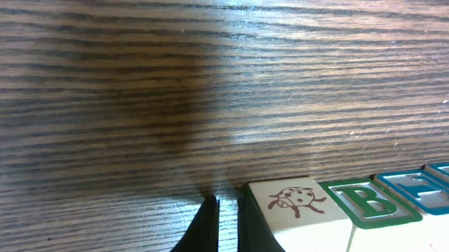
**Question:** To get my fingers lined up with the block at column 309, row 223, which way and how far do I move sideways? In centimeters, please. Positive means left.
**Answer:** -3.0

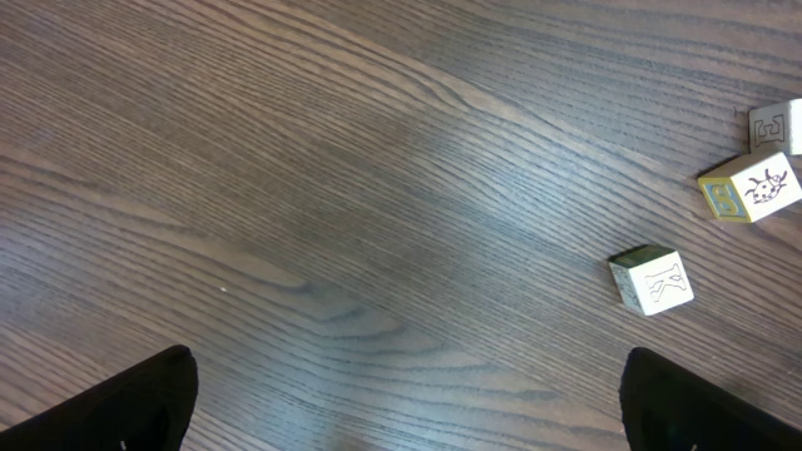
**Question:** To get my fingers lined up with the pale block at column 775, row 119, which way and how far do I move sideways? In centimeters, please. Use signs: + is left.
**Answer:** -21.4

